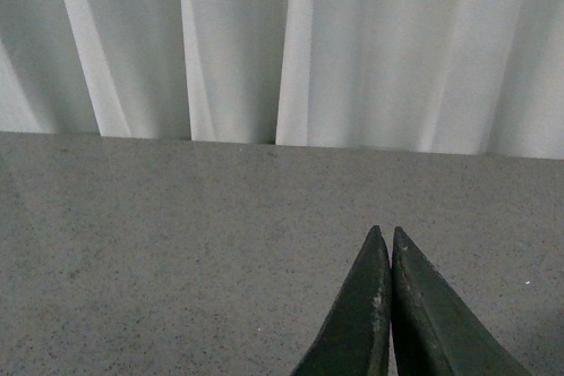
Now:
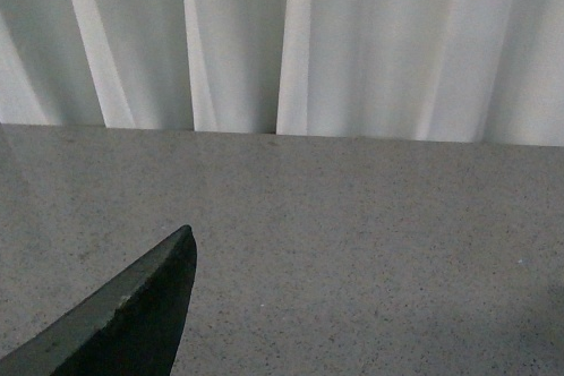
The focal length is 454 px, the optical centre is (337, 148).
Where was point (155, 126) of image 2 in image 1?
[151, 135]
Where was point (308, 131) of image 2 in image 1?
[308, 142]
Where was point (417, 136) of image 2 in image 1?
[420, 148]
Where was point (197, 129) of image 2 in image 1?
[194, 139]
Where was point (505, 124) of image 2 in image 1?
[510, 135]
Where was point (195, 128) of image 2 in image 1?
[192, 137]
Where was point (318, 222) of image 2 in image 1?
[318, 239]
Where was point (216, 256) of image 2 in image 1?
[212, 275]
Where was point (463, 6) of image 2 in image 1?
[470, 15]
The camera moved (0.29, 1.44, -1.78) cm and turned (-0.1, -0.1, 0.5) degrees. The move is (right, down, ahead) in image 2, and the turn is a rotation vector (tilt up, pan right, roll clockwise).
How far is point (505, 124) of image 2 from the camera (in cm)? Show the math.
In image 1: (510, 135)
Lens distortion: small
With the camera's turn undone = (510, 135) rotated by (0.1, 0.1, -0.5) degrees = (511, 133)
Parallax in y = 133 - 124 = 9 px, too small to triangulate
Depth ≈ 69.0 cm
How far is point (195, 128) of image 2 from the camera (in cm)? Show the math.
In image 1: (192, 137)
Lens distortion: small
With the camera's turn undone = (192, 137) rotated by (0.1, 0.1, -0.5) degrees = (193, 137)
Parallax in y = 137 - 128 = 9 px, too small to triangulate
Depth ≈ 69.1 cm
